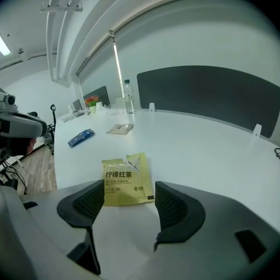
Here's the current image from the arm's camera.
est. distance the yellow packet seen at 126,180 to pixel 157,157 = 0.09 m.
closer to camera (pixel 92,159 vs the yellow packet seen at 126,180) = The yellow packet seen at 126,180.
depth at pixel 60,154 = 0.22 m.
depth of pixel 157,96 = 0.47 m.
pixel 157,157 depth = 0.19 m.
